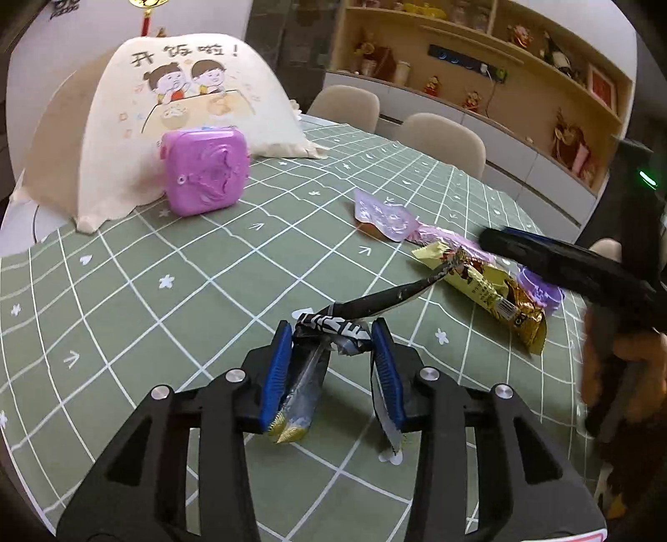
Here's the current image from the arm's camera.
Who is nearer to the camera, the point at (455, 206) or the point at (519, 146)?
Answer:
The point at (455, 206).
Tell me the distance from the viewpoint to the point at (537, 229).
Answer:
45.0 centimetres.
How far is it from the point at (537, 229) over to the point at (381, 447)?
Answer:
59.3 centimetres.
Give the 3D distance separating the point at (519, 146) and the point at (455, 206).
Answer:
97.8 centimetres.
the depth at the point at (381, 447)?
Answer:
11.5 centimetres.
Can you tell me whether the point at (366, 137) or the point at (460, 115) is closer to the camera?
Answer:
The point at (366, 137).
